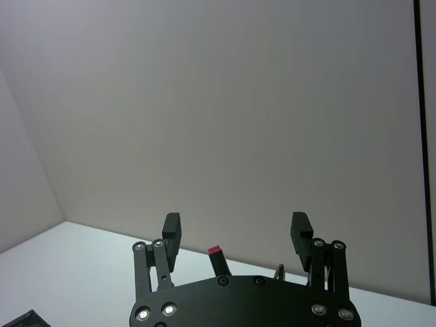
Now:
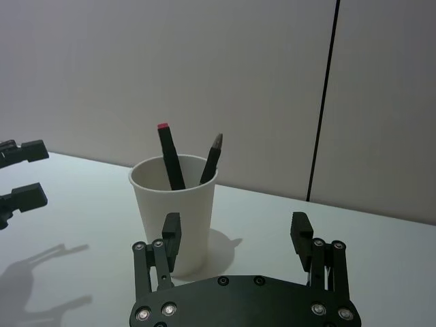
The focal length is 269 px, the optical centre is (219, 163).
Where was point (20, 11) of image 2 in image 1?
[98, 122]
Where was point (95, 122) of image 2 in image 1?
[166, 210]
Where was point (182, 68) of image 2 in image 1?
[237, 152]
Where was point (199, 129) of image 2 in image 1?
[267, 213]
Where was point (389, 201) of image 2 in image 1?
out of view
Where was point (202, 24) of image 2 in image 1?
[250, 105]
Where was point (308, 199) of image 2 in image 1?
[434, 301]
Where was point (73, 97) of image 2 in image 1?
[145, 188]
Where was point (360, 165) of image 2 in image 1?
out of view
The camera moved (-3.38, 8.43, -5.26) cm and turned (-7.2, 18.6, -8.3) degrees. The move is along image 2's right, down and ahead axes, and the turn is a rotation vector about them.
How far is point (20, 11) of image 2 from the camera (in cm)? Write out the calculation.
Match in image 1: (98, 122)
Lens distortion: small
With the camera's turn undone = (98, 122) rotated by (7.2, -18.6, 8.3) degrees = (-25, 42)
Disparity in x = -25 - 20 = -45 px
Pixels from centre = -25 - 219 = -244 px
Depth = (focal length · move right - pixels from centre · move ahead) / disparity = (269 · (-3.38) - (-244) · (-5.26)) / (-45) = (-909.22 - 1283.44) / (-45) = -2192.66 / (-45) = 48.7 cm
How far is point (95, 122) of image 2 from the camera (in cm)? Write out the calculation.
Match in image 1: (166, 210)
Lens distortion: small
With the camera's turn undone = (166, 210) rotated by (7.2, -18.6, 8.3) degrees = (62, 164)
Disparity in y = 164 - 122 = 42 px
Pixels from centre = 164 - 163 = 1 px
Depth = (focal length · move down - pixels from centre · move ahead) / disparity = (269 · 8.43 - 1 · (-5.26)) / 42 = (2267.67 - (-5.26)) / 42 = 2272.93 / 42 = 54.1 cm
